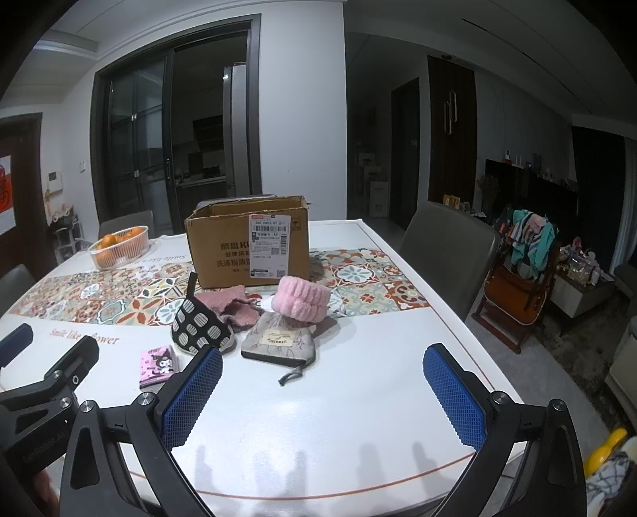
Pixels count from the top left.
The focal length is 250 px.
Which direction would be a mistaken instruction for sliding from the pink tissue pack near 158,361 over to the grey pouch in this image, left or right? left
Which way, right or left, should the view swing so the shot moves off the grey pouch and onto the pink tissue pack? left
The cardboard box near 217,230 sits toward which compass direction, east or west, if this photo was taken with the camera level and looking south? east
